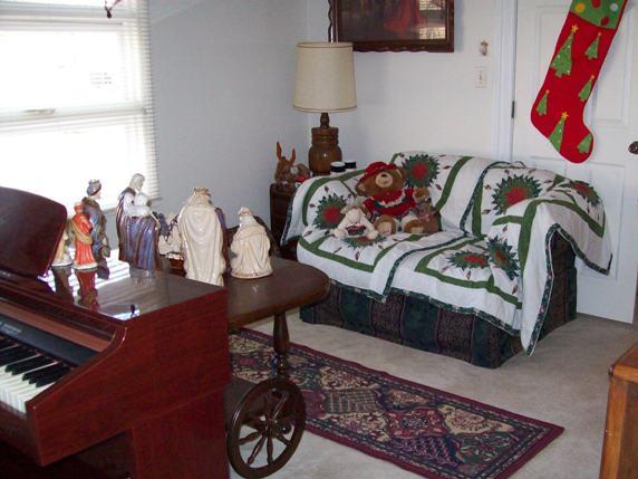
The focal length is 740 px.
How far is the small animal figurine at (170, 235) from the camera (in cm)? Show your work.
Edges: (170, 214), (172, 258)
Real span: about 15.8 cm
Apparent span = sqrt((172 - 170)^2 + (258 - 214)^2) = 44 px
Depth = focal length * real span / apparent span = 740 * 15.8 / 44 = 265.7 cm
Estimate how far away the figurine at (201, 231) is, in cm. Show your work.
Edges: (196, 188), (210, 284)
Real span: about 29.3 cm
Apparent span = sqrt((210 - 196)^2 + (284 - 188)^2) = 97 px
Depth = focal length * real span / apparent span = 740 * 29.3 / 97 = 223.5 cm
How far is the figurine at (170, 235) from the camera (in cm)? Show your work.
Edges: (168, 215), (170, 257)
Real span: about 14.9 cm
Apparent span = sqrt((170 - 168)^2 + (257 - 215)^2) = 42 px
Depth = focal length * real span / apparent span = 740 * 14.9 / 42 = 262.5 cm
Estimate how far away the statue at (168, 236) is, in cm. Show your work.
Edges: (170, 214), (170, 257)
Real span: about 15.3 cm
Apparent span = 257 - 214 = 43 px
Depth = focal length * real span / apparent span = 740 * 15.3 / 43 = 263.3 cm
